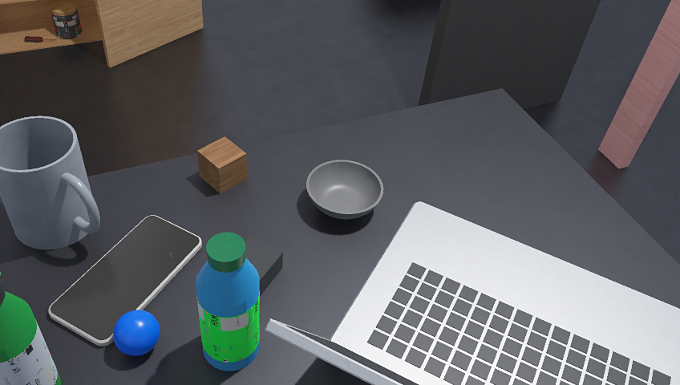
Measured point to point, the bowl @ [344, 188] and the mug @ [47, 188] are 31.6 cm apart.
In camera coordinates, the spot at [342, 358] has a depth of 39.0 cm.
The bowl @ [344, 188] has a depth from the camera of 75.0 cm.
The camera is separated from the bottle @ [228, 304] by 50.6 cm.
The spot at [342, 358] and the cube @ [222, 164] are 37.0 cm apart.
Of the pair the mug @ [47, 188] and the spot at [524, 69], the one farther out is the spot at [524, 69].
